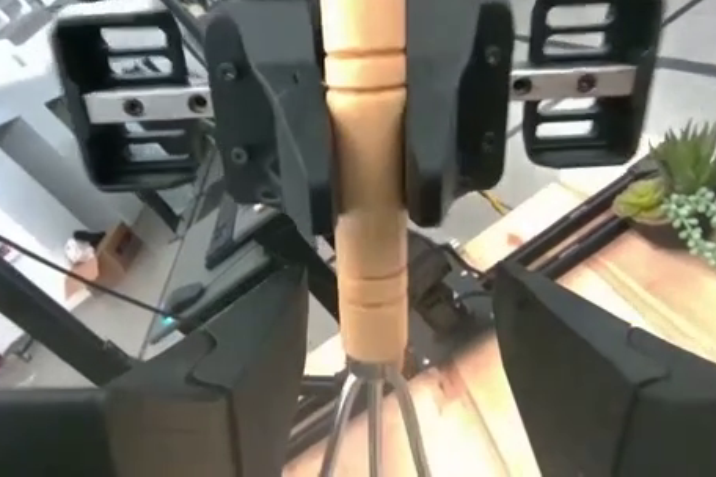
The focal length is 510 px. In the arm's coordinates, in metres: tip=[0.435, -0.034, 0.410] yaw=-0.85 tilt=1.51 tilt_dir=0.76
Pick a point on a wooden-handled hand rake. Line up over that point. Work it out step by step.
Wooden-handled hand rake: at (363, 148)
Going straight down, the gripper lands at: (403, 284)
Error right in the image ≈ 0.008 m, after correcting for the viewing angle (in raw pixels, the point is left of the landing spot)
Error up in the image ≈ 0.011 m
Image right, in the arm's axes = (cos(yaw), sin(yaw)) = (cos(-0.85), sin(-0.85)) = (0.660, -0.751)
Image up, in the arm's axes = (-sin(yaw), cos(yaw)) = (0.751, 0.660)
Move = error right × image right + error up × image up = 0.008 × (0.660, -0.751) + 0.011 × (0.751, 0.660) = (0.014, 0.001) m
Target = tip + move = (0.435, -0.034) + (0.014, 0.001) = (0.449, -0.033) m
Distance to move = √(0.014² + 0.001²) = 0.014 m
Already lined up (within 0.02 m)? 0.014 < 0.02, so yes
